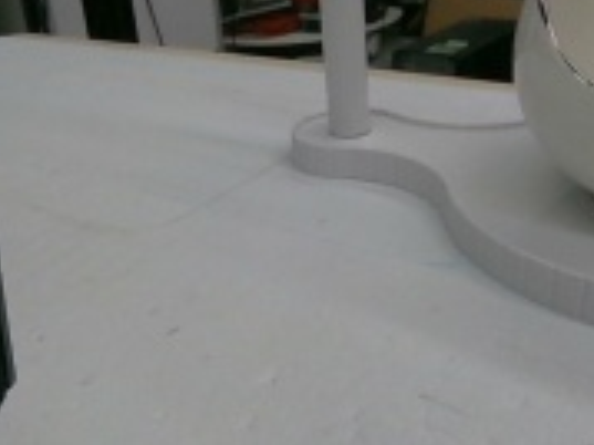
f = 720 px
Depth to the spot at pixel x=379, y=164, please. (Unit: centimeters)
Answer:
32.2 centimeters
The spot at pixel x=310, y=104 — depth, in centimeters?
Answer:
43.1 centimeters
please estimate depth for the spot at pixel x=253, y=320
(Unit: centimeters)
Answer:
23.4 centimeters
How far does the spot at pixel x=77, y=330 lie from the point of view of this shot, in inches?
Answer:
9.3 inches
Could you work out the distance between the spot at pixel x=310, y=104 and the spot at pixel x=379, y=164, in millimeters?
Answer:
121 millimeters
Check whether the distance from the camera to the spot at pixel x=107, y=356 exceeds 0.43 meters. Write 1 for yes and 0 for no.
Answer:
0
